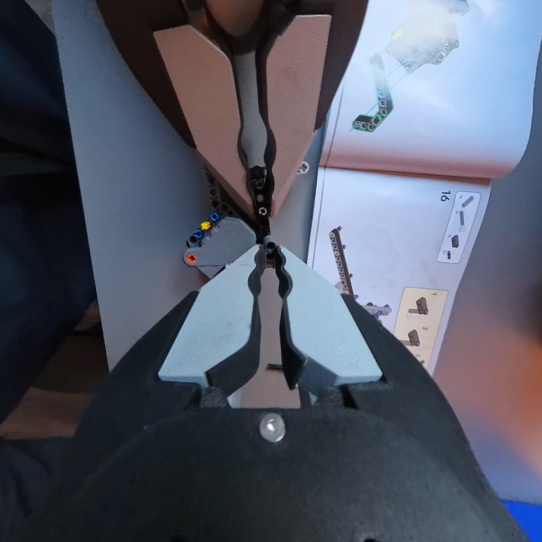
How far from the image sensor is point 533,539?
8.30 inches

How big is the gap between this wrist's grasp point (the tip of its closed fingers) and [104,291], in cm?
16.6

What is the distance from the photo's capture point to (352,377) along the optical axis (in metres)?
0.064

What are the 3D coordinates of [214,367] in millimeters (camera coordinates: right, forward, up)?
(-16, 66, -28)

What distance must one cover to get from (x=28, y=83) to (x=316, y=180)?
22.9 centimetres

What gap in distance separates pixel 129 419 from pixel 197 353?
0.022m

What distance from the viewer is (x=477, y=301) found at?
19.2 cm

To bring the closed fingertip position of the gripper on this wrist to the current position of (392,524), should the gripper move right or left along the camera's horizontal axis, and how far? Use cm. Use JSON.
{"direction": "right", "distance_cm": 2.1}

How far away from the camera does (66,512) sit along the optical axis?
4.1cm

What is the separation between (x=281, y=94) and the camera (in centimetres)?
10.0

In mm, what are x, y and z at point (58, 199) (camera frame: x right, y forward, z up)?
(-193, 207, 65)

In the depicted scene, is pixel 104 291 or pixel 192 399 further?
pixel 104 291

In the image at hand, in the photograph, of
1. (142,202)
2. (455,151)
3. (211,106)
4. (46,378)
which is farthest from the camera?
(46,378)

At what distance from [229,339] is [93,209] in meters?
0.193

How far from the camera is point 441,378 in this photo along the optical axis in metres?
0.213

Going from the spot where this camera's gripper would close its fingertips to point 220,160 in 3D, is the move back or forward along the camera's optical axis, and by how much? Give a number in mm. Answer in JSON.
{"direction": "back", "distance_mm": 35}

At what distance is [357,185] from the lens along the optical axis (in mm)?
173

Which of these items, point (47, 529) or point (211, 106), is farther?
point (211, 106)

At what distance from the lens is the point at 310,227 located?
0.609 feet

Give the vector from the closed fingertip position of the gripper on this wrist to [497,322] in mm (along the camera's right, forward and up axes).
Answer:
(196, 43, -58)

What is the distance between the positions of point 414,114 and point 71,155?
273mm

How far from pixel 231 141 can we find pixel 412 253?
161 mm

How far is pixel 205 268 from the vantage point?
0.164 meters

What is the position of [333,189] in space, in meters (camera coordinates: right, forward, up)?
(0.048, 0.175, 0.063)

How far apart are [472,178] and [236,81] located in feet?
0.589

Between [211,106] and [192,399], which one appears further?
[211,106]

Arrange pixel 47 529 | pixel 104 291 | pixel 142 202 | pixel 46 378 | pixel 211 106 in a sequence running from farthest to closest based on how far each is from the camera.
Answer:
pixel 46 378 → pixel 104 291 → pixel 142 202 → pixel 211 106 → pixel 47 529
